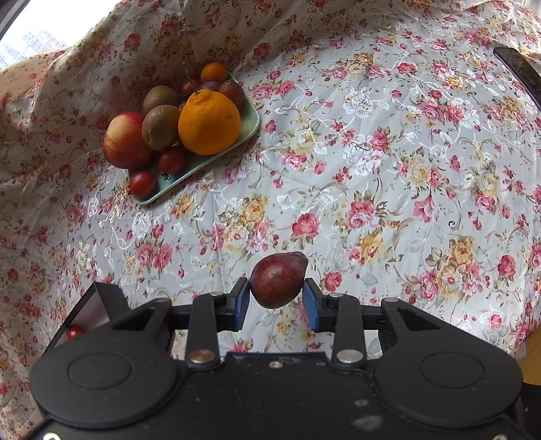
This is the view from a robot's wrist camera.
**What is the range offset of the apple near (127,140) behind the dark red plum near (278,279) (cm)? Reply in plain English.**
I'd say 11.5 cm.

**What is the range offset of the pale green tray near (250,118) behind the surface at (455,169) (cm)? Reply in plain English.**
I'd say 6.9 cm.

**What distance is there between the dark red plum near (278,279) and the apple near (127,140) (cm)? Reply in plain English.**
24.3 cm or so.

**Depth reading at the surface at (175,26) (cm)? Reply in plain English.**
The camera is 23.0 cm from the surface at (175,26).

**Tell me if the surface at (400,182) is nearer to the camera than 40 cm. (Y/N)**
Y

